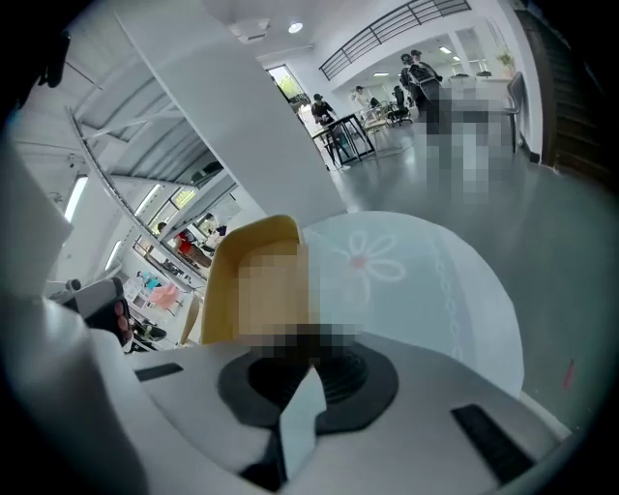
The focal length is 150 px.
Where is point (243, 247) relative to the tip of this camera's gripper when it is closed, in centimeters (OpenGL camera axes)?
(-8.0, 5.7, -6.9)

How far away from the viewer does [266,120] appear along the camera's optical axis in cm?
31.1

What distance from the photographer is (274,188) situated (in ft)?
1.30

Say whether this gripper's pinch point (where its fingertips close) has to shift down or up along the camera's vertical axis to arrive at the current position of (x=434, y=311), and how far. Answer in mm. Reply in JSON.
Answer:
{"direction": "down", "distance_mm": 20}

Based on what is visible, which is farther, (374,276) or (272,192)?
(272,192)

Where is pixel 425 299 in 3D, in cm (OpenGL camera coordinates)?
(14.2, -6.2, -15.1)

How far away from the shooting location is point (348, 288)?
0.739 ft

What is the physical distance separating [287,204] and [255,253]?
0.30 meters

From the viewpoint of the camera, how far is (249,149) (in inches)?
12.81

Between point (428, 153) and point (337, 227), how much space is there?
202.5 centimetres

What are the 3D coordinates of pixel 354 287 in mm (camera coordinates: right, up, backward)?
(67, -59, -220)

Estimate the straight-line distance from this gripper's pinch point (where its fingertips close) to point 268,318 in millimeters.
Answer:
55

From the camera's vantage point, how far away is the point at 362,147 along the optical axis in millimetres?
2271

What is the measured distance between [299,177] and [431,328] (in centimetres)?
46.1

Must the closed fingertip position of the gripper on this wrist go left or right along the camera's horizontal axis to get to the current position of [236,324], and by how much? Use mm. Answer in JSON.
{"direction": "left", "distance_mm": 77}

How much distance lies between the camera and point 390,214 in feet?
0.93

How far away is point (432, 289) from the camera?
15.2 centimetres

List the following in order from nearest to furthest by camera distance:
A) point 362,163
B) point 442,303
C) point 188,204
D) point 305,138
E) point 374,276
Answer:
1. point 442,303
2. point 374,276
3. point 305,138
4. point 188,204
5. point 362,163

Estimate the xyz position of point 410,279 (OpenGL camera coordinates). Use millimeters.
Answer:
(137, -42, -178)

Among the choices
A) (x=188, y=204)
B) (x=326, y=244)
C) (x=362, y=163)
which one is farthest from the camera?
(x=362, y=163)

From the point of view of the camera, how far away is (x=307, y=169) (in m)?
0.42

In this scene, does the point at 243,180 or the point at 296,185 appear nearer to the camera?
the point at 243,180

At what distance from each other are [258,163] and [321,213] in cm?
25.7

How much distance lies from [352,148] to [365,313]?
2.89m

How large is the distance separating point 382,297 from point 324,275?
115mm

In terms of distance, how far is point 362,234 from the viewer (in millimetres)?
288
